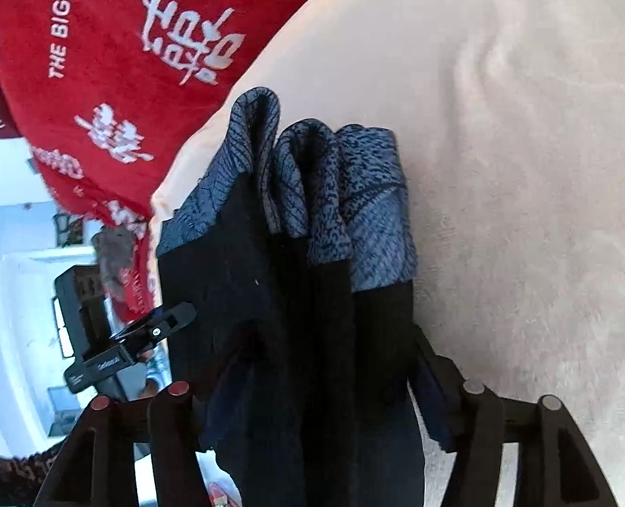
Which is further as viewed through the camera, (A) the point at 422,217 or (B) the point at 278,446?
(A) the point at 422,217

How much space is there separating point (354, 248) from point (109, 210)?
4.530 feet

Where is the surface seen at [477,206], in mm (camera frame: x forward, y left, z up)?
(99, -64, 19)

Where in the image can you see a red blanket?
[135,32]

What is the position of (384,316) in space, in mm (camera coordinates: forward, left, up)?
(88, -23, -20)

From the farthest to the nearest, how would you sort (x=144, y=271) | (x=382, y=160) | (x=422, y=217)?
(x=144, y=271), (x=422, y=217), (x=382, y=160)

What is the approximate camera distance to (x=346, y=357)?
0.270 feet

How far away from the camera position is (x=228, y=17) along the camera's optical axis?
8.18 inches

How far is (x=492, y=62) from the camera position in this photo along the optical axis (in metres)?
0.087

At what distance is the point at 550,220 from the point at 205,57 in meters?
0.359

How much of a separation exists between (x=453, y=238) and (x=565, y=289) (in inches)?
1.97

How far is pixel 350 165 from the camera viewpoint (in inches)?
3.66

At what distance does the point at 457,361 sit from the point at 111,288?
1.818 m

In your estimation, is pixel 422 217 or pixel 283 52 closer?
pixel 422 217

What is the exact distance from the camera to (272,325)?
0.268 ft

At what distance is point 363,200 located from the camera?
0.295 feet

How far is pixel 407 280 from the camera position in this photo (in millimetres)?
90

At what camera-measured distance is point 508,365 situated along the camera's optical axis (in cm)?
8.3
